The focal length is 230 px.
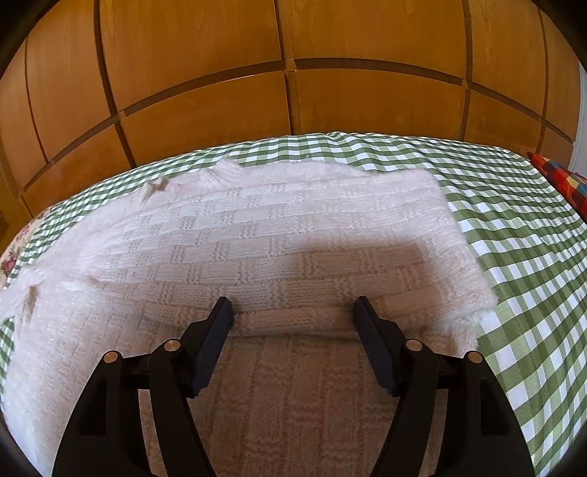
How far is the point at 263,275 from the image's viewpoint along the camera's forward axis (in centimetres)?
13.2

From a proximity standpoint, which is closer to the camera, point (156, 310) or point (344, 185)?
point (156, 310)

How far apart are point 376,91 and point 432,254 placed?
363 mm

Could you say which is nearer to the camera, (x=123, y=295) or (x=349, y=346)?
(x=349, y=346)

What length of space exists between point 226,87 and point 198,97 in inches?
2.25

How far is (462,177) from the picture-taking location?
0.230 meters

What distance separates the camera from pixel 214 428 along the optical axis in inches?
3.04

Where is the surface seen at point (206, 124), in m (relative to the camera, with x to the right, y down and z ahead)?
(-0.168, -0.234, 0.371)

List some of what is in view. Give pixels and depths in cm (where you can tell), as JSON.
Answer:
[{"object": "white knit pants", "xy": [278, 239], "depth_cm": 15.1}, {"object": "bed", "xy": [531, 293]}]

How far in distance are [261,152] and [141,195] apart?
17.1 centimetres

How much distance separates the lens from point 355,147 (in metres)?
0.280

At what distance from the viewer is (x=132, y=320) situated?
122 mm

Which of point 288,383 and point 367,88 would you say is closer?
point 288,383

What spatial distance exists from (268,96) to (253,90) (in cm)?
3.0

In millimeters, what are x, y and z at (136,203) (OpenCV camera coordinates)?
(-184, -50, 216)

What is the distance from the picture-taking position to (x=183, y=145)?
0.397 m

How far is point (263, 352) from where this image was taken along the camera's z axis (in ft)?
0.350

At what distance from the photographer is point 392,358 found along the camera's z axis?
0.067 m
